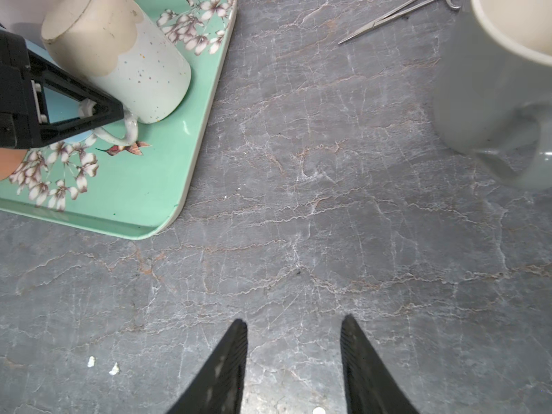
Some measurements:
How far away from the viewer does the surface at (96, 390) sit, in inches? roughly 9.2 in
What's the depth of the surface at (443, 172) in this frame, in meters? roughly 0.175 m
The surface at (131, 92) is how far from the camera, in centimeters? roughly 23.7 cm
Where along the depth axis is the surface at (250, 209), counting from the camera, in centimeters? roughly 22.2 cm
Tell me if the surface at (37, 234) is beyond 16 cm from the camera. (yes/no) yes
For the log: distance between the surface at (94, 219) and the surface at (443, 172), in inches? roughly 13.8 in
